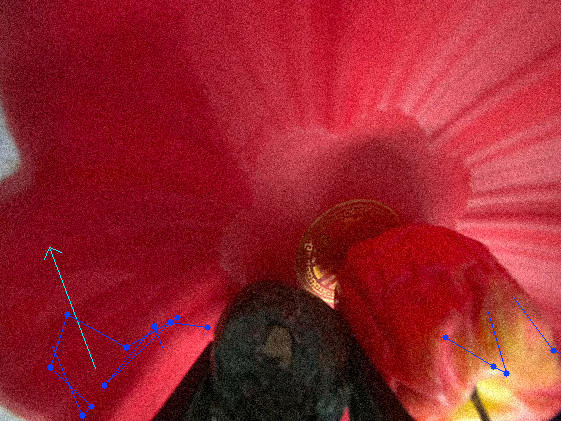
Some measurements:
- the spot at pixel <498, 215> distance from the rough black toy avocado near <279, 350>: 113 millimeters
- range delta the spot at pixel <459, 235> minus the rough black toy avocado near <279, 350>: 25 millimeters
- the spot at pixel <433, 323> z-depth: 73 millimeters
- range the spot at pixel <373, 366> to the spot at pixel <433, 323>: 23 millimeters
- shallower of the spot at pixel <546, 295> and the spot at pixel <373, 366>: The spot at pixel <373, 366>
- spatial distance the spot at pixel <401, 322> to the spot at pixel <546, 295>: 93 millimeters
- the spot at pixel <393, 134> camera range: 90 millimeters
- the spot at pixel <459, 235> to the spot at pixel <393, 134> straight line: 44 millimeters
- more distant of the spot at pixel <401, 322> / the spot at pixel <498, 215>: The spot at pixel <498, 215>
